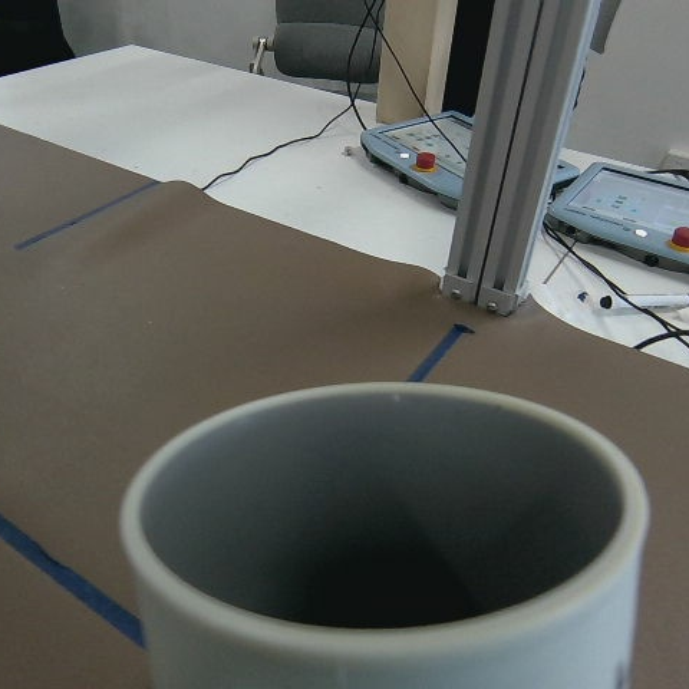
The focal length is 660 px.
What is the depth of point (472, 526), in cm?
14.2
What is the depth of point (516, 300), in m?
0.546
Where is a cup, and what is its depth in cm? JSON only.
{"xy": [365, 534], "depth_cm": 14.8}
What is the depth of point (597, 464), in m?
0.123
